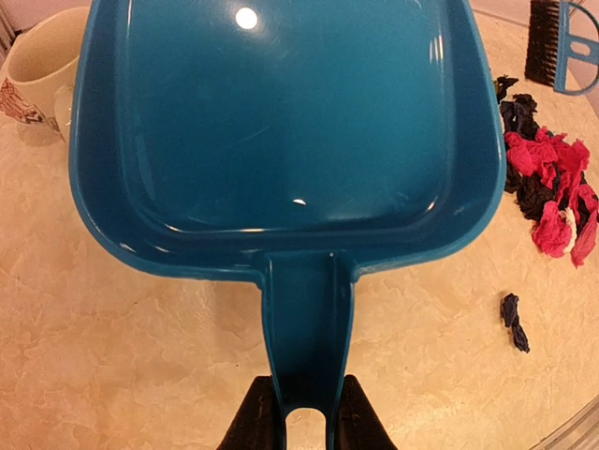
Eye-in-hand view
The distance between the lens and the point at <511, 283> is 32 centimetres.
From the viewpoint of this photo, the point at <259, 360> is 26 centimetres away.
The depth of the point at <163, 307> is 26 centimetres.
By my estimate, the point at <258, 420> is 7 centimetres from the camera.
The distance of the point at <259, 360> from the point at <258, 420> is about 20 centimetres.
A string stretched from the point at <163, 307> to the point at <511, 283> would measure 36 centimetres.
The point at <365, 420> has a depth from the camera of 7 centimetres.
